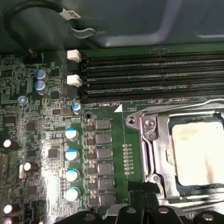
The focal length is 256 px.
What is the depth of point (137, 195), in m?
0.136
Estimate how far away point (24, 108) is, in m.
0.195
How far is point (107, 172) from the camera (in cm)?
17.7
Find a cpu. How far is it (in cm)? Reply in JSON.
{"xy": [202, 154], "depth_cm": 18.2}
